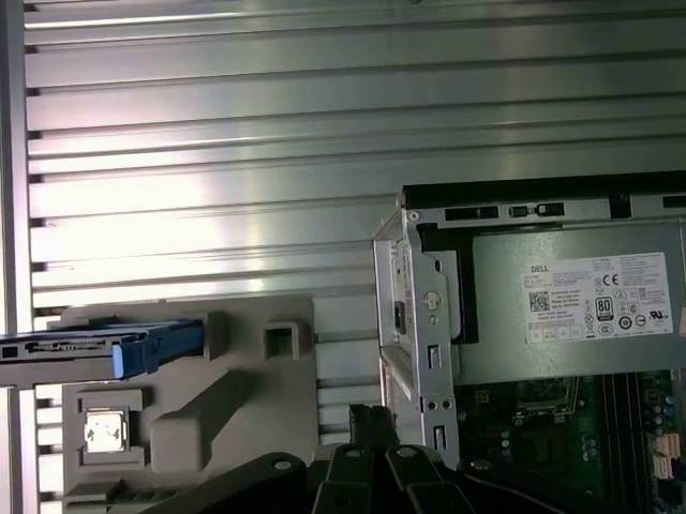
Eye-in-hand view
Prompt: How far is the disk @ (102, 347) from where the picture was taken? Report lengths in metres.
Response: 0.217

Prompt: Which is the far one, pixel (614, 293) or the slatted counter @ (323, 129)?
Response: slatted counter @ (323, 129)

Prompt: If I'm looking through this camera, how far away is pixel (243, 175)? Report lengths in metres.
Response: 0.378

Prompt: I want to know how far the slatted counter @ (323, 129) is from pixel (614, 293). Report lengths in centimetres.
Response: 26.6

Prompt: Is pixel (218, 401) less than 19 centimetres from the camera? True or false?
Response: False.

